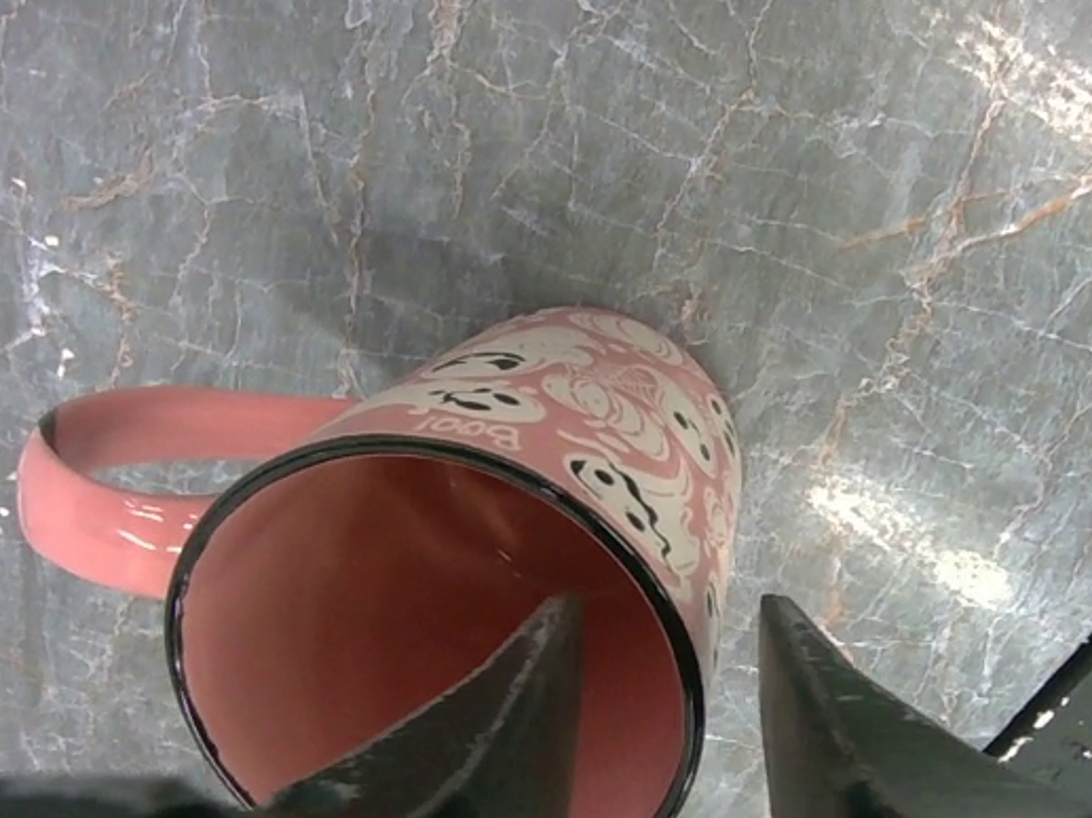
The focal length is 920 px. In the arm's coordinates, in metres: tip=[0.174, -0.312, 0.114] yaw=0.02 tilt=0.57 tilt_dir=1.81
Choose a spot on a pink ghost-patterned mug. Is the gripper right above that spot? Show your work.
Pink ghost-patterned mug: at (526, 478)
Where the gripper would land: (669, 615)
Error right in the picture ≈ -0.016 m
Error up in the picture ≈ 0.028 m
Picture right, in the arm's axes = (cos(yaw), sin(yaw)) = (cos(0.02), sin(0.02)) = (1.000, 0.020)
Picture up, in the arm's axes = (-sin(yaw), cos(yaw)) = (-0.020, 1.000)
Move = error right * picture right + error up * picture up = -0.016 * (1.000, 0.020) + 0.028 * (-0.020, 1.000) = (-0.017, 0.028) m
Goal = tip + move = (0.174, -0.312) + (-0.017, 0.028) = (0.157, -0.284) m
Distance to move = sqrt((-0.017)^2 + 0.028^2) = 0.033 m
Lined up (within 0.02 m)? 0.033 >= 0.02, so no
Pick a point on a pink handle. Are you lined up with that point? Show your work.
Pink handle: at (110, 531)
Where the gripper would land: (669, 615)
Error right in the picture ≈ -0.090 m
Error up in the picture ≈ 0.014 m
Picture right, in the arm's axes = (cos(yaw), sin(yaw)) = (cos(0.02), sin(0.02)) = (1.000, 0.020)
Picture up, in the arm's axes = (-sin(yaw), cos(yaw)) = (-0.020, 1.000)
Move = error right * picture right + error up * picture up = -0.090 * (1.000, 0.020) + 0.014 * (-0.020, 1.000) = (-0.090, 0.012) m
Goal = tip + move = (0.174, -0.312) + (-0.090, 0.012) = (0.084, -0.300) m
Distance to move = sqrt((-0.090)^2 + 0.012^2) = 0.091 m
Lined up (within 0.02 m)? 0.091 >= 0.02, so no
